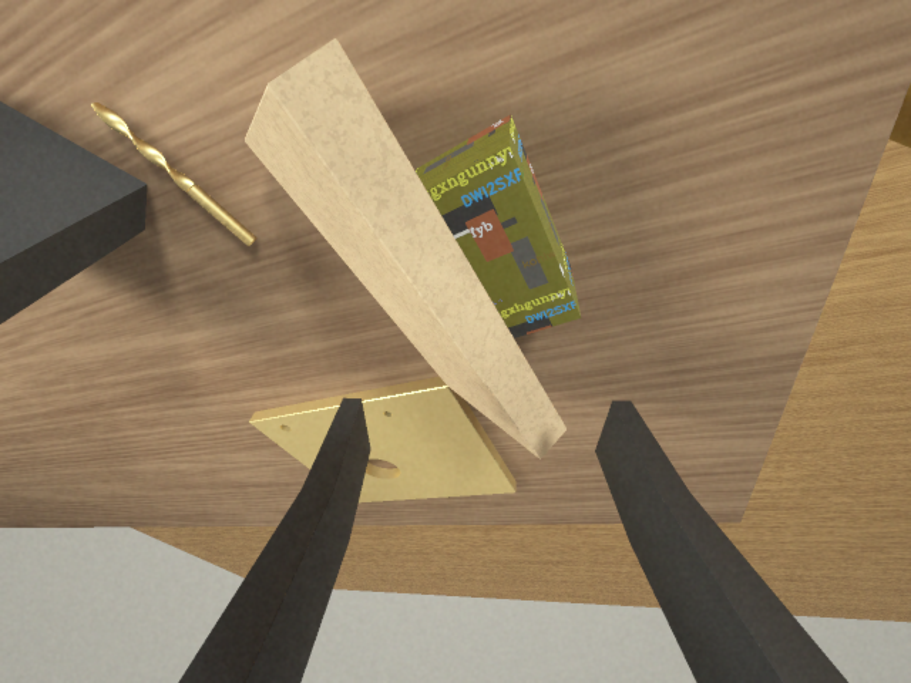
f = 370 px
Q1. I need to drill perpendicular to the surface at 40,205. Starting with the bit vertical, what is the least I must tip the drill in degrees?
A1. 90°

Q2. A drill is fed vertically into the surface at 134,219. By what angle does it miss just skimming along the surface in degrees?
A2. 0°

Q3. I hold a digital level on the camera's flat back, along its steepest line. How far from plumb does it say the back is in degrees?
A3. 46°

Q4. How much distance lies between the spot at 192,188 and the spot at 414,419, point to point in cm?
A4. 18 cm

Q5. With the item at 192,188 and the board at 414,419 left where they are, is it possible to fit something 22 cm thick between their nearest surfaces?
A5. nope

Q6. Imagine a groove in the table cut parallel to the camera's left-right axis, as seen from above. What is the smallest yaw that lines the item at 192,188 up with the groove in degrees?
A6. 53°

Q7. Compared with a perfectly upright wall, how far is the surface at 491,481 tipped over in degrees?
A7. 90°

